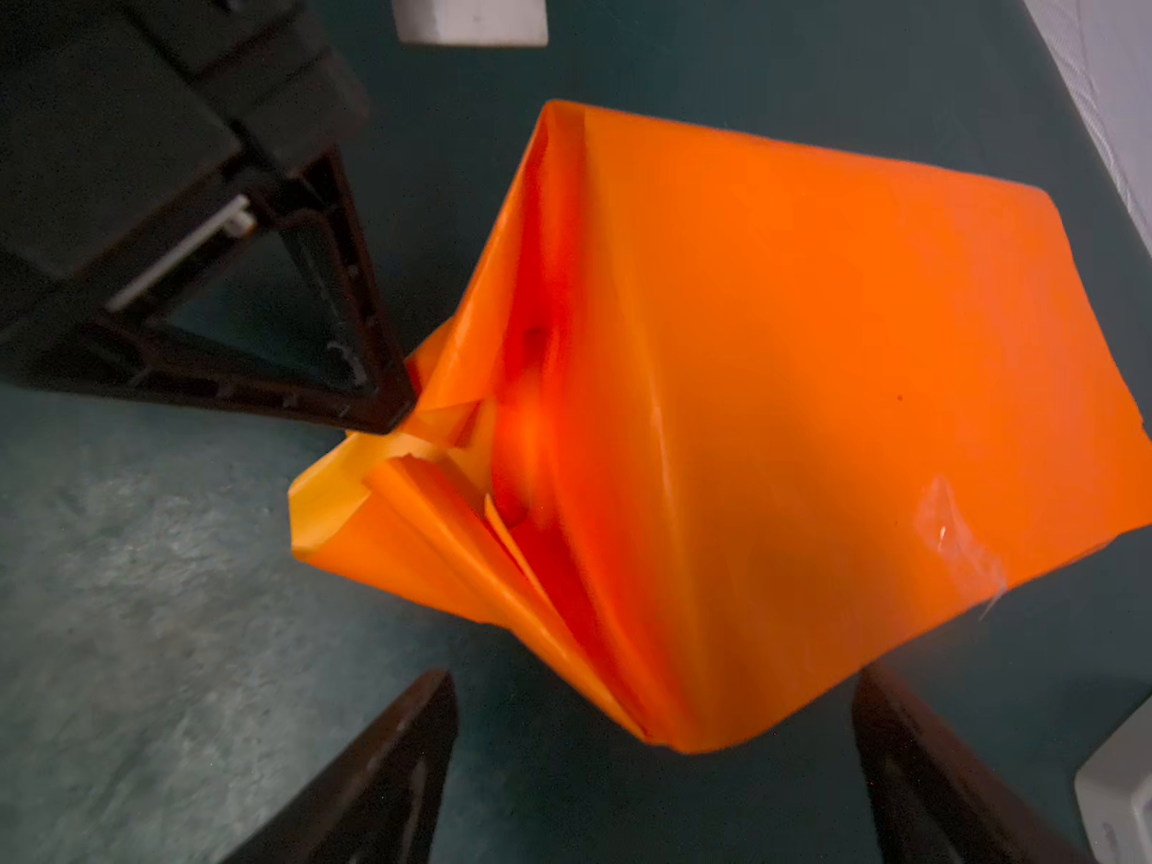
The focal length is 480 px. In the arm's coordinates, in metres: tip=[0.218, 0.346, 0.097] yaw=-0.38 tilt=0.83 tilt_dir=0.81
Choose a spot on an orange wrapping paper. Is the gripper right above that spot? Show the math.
Orange wrapping paper: at (773, 421)
Where the gripper would land: (619, 690)
Error right in the picture ≈ 0.040 m
Error up in the picture ≈ 0.059 m
Picture right, in the arm's axes = (cos(yaw), sin(yaw)) = (cos(-0.38), sin(-0.38)) = (0.929, -0.371)
Picture up, in the arm's axes = (-sin(yaw), cos(yaw)) = (0.371, 0.929)
Move = error right × picture right + error up × picture up = 0.040 × (0.929, -0.371) + 0.059 × (0.371, 0.929) = (0.059, 0.040) m
Goal = tip + move = (0.218, 0.346) + (0.059, 0.040) = (0.277, 0.386) m
Length of the move = √(0.059² + 0.040²) = 0.071 m
Lined up (within 0.02 m)? 0.071 ≥ 0.02, so no
